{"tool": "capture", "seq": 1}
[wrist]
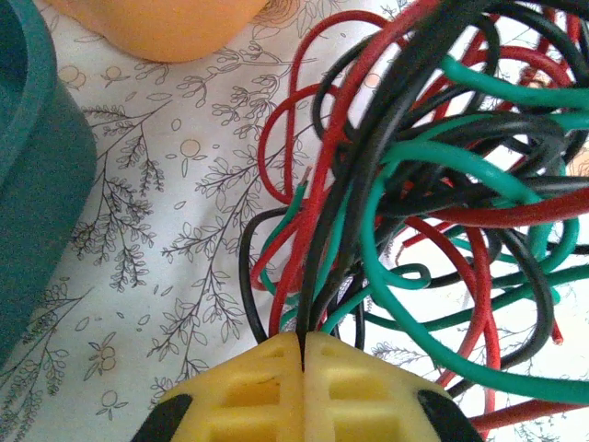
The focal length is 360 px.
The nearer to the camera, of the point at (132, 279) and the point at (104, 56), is the point at (132, 279).
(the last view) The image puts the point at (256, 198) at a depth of 16.3 centimeters.
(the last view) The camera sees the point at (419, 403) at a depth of 6.0 centimeters.
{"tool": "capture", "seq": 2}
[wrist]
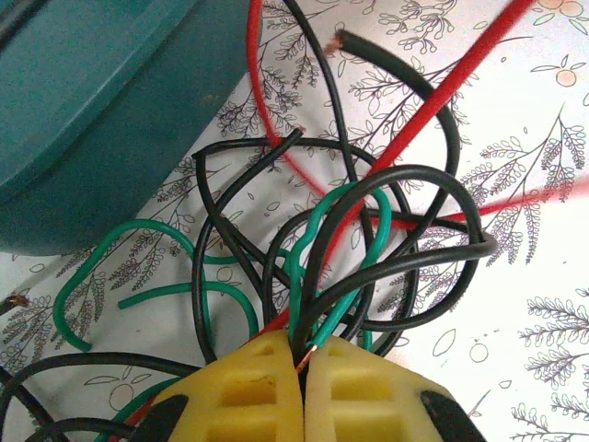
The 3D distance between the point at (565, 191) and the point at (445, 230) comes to 4.8 centimeters.
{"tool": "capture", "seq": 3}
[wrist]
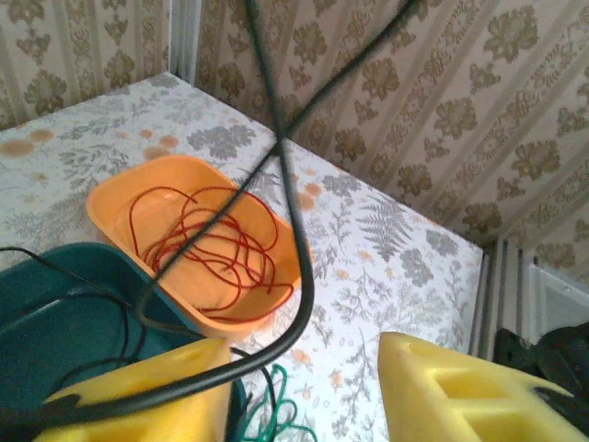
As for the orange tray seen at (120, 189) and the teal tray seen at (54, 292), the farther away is the orange tray.
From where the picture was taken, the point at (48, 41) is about 50.9 centimeters away.
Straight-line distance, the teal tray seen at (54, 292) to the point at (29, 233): 10.0 centimeters.
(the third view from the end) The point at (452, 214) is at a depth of 7.2 centimeters.
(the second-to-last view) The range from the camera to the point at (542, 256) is 12.5 centimeters.
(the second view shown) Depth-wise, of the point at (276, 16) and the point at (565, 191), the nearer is the point at (565, 191).
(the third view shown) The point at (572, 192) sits 56.0 centimeters from the camera.
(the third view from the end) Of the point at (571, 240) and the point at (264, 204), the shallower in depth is the point at (571, 240).
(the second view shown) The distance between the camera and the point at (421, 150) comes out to 13.9 centimeters.
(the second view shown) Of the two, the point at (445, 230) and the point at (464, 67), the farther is the point at (445, 230).
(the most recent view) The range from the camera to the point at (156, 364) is 7.6 centimeters.
